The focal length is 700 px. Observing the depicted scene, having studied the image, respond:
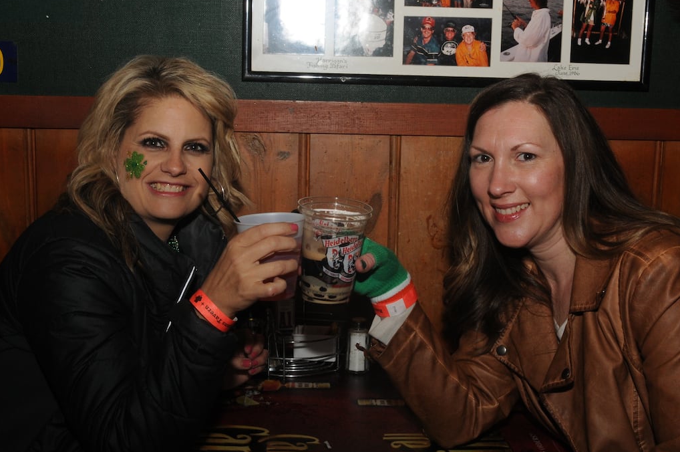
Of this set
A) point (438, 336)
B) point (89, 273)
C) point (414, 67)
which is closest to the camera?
point (89, 273)

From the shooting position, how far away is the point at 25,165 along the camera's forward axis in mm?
2313

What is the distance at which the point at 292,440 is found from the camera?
161cm

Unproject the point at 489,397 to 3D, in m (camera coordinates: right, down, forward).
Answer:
(0.38, 0.43, 1.80)

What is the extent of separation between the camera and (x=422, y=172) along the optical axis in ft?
7.99

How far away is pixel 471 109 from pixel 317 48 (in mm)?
698

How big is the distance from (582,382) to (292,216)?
2.53ft

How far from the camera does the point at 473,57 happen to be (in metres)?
2.37

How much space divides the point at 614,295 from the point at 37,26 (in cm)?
193

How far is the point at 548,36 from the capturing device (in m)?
2.38

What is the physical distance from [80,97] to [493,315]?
1487 millimetres

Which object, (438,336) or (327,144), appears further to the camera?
(327,144)

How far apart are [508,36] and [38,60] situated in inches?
62.1

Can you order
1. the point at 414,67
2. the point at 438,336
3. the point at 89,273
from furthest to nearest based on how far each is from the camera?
the point at 414,67, the point at 438,336, the point at 89,273

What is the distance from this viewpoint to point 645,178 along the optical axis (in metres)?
2.47

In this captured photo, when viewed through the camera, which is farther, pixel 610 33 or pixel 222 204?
pixel 610 33

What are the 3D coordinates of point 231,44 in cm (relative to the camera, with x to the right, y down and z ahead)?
(-37, -61, 233)

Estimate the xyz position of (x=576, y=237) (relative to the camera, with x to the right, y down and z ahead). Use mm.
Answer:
(560, 27, 1669)

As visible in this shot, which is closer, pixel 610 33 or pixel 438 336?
pixel 438 336

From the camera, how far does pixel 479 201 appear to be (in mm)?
1776

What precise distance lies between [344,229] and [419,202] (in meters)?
0.96

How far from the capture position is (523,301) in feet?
6.21

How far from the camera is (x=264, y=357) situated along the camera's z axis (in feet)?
6.56
